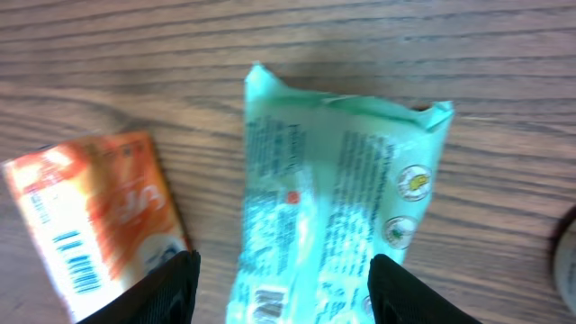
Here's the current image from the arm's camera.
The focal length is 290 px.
[request] Is the orange packet located at 88,189 more than 2 in distant from the gripper fingertips along a straight line?
[reply] Yes
[request] which way does the orange packet located at 88,189 need to move to get to the green packet located at 345,149? left or right?
[reply] Right
